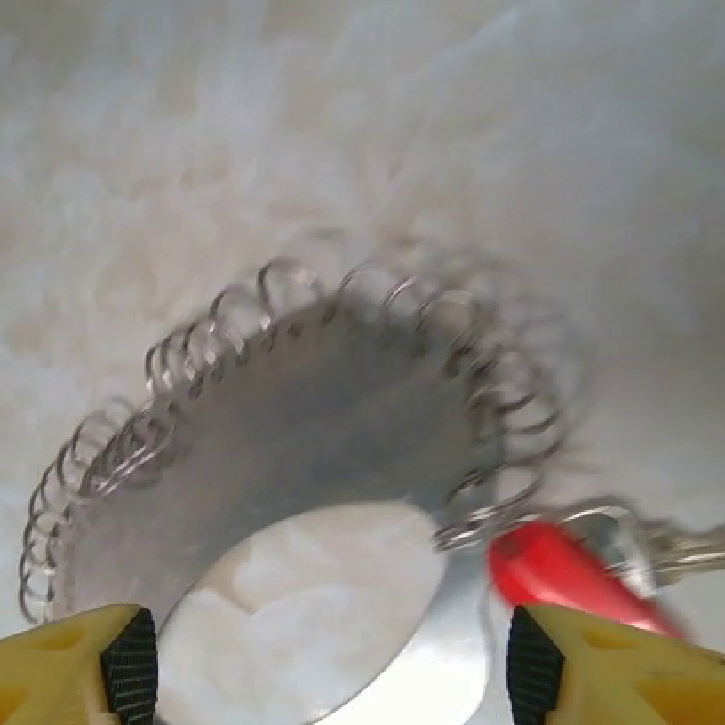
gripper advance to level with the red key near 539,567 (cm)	5
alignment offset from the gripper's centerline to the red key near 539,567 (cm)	right 5 and down 3
